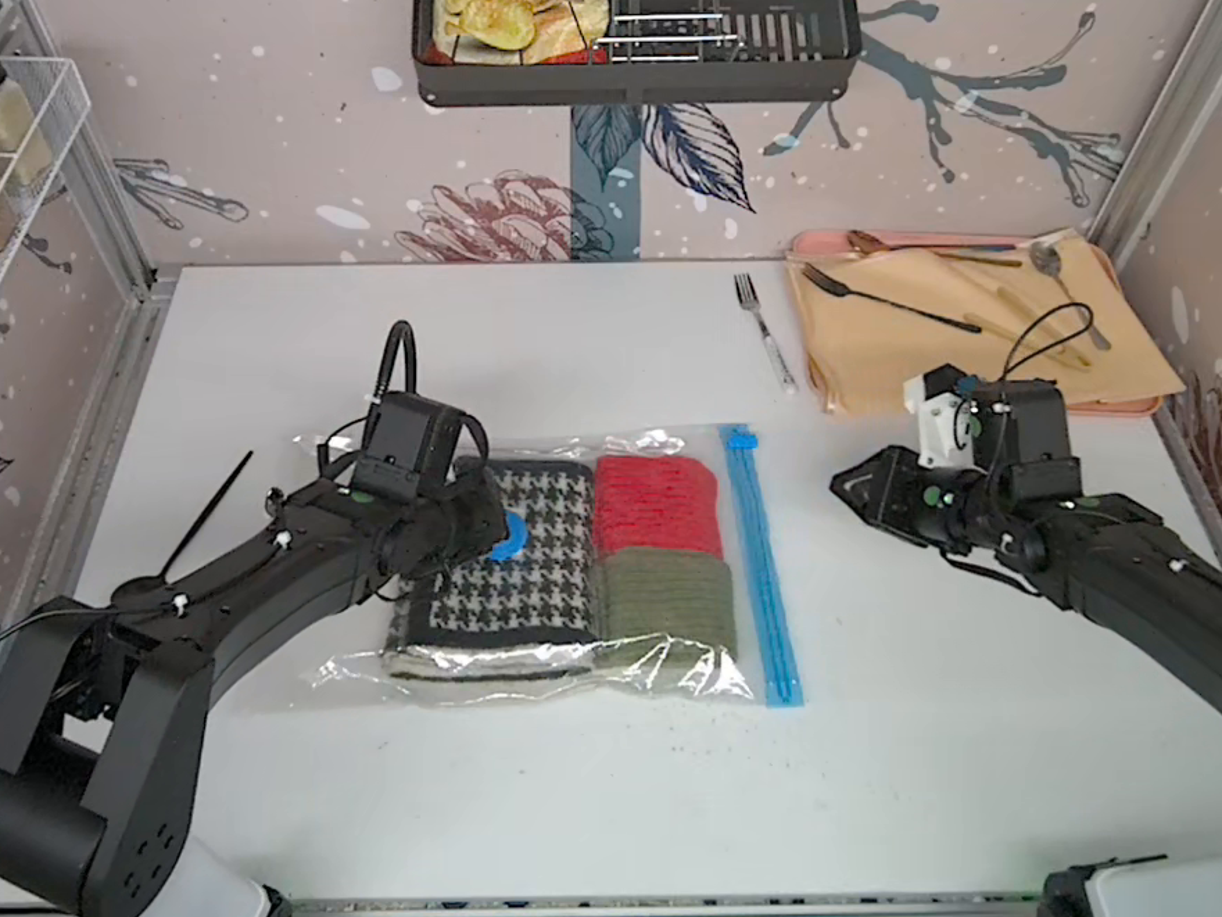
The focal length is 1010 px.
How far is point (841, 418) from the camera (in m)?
1.069
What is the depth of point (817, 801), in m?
0.838
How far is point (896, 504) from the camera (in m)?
0.802
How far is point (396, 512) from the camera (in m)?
0.678
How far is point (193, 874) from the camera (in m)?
0.556
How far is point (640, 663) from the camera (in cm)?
88.0
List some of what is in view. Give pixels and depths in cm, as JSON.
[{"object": "black fork", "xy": [953, 323], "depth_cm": 117.4}, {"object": "white handled fork", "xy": [785, 379], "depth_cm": 111.4}]
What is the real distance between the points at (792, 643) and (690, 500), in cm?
16.3
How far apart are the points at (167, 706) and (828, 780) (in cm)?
59.6
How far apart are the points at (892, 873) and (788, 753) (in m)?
0.118
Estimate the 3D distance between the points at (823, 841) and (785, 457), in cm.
36.6
